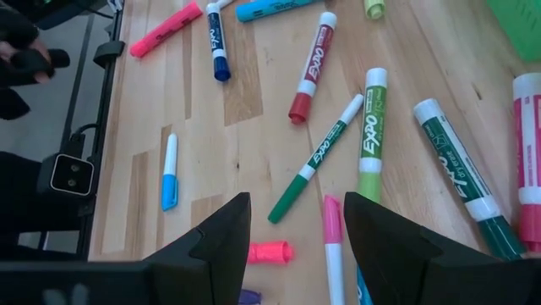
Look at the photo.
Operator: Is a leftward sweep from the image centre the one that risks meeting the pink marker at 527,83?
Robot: no
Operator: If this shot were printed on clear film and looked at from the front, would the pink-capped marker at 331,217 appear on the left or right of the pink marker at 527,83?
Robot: left
